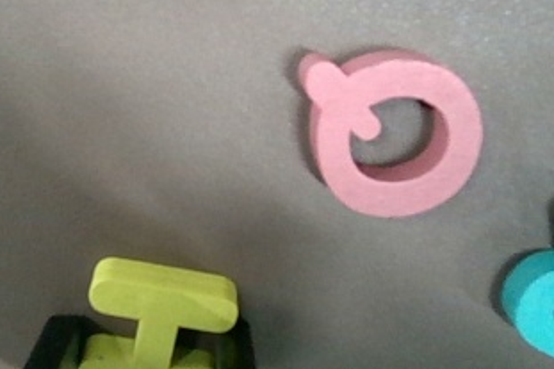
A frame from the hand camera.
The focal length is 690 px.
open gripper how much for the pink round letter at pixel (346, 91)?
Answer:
about 0.033 m
